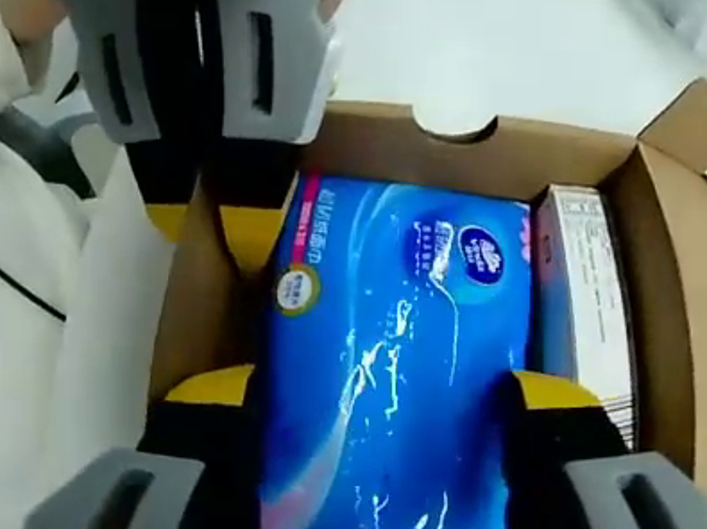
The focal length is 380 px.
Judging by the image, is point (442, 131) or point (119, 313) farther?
point (442, 131)

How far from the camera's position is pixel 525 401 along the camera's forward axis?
8.9 cm

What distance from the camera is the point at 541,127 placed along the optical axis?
4.37 inches

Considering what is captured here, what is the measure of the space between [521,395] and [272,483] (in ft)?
0.26

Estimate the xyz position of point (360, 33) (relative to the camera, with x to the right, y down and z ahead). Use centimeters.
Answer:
(0.4, -18.0, 25.5)

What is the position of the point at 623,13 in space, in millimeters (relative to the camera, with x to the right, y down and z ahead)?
(350, -308, 308)

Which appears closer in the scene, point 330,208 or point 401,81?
point 330,208

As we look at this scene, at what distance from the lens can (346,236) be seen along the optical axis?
129 millimetres

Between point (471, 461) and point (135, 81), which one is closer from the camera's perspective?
point (135, 81)

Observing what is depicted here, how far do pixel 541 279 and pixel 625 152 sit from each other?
0.200 feet

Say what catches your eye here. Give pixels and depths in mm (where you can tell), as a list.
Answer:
- slim white carton (586, 310): 113 mm
- open cardboard shoe box (697, 310)
- blue plastic tissue pack (394, 361): 115 mm

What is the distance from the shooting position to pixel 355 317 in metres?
0.12

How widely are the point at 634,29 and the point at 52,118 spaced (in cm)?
73.3

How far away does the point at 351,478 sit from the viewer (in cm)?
10.3

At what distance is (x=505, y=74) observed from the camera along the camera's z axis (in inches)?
9.58

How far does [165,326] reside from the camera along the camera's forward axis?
0.09 metres

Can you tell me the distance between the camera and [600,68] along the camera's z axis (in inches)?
10.08

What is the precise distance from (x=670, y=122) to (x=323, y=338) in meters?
0.15
